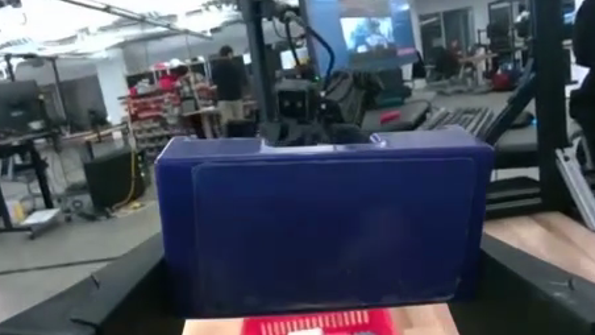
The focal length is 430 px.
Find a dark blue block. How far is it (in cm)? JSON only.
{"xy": [325, 226], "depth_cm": 8.4}
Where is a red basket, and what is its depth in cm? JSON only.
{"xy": [265, 330], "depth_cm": 47.1}
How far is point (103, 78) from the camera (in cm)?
490.2
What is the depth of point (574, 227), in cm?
65.3
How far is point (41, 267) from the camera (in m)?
3.134
